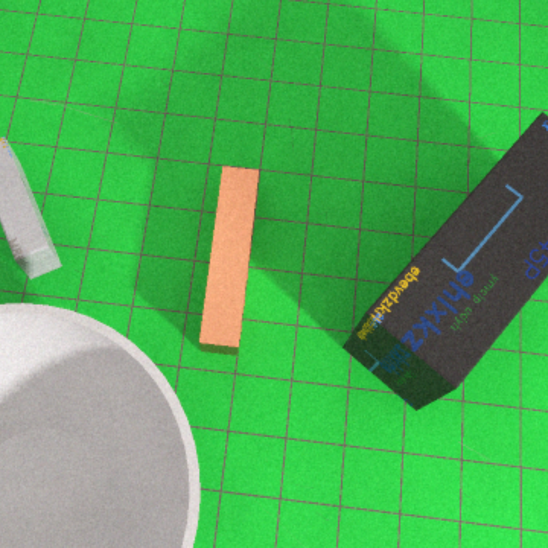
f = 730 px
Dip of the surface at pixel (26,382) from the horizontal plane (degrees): 42
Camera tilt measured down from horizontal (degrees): 71
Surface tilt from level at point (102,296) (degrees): 0
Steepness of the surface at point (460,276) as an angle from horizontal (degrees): 0
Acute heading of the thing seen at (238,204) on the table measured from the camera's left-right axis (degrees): 84
